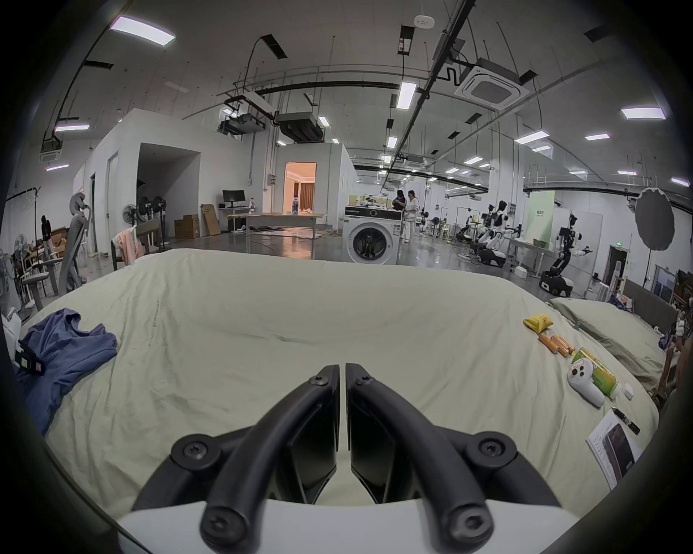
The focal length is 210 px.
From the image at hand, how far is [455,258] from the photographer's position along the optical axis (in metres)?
4.275

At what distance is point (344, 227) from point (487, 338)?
1.793 m

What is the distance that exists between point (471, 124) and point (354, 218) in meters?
8.267

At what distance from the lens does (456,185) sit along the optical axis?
6.731 meters

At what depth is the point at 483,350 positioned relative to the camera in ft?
1.197

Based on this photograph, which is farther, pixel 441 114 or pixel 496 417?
pixel 441 114

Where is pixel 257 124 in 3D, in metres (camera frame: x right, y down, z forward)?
(-2.678, -4.631, 4.672)

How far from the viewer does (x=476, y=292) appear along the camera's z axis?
691 millimetres

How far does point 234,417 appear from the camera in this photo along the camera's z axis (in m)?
0.200

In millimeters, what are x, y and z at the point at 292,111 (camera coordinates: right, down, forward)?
(-2156, -6627, 6219)

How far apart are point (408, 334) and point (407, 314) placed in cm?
9.4

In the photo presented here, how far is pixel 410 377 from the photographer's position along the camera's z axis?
0.304m

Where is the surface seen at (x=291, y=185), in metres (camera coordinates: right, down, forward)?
(-2.028, -3.363, 6.827)

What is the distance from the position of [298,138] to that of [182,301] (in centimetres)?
691.6

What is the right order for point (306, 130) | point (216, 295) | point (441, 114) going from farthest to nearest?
1. point (441, 114)
2. point (306, 130)
3. point (216, 295)

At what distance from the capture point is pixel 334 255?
3.526 meters

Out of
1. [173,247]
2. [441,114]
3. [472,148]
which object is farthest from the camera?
[472,148]

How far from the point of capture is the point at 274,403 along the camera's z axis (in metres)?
0.236

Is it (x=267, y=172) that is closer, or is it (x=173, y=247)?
(x=173, y=247)

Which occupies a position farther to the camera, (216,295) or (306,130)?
(306,130)

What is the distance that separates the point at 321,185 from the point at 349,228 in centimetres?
514.6

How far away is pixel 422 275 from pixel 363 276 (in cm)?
26.9

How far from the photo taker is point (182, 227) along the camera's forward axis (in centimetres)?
421.0
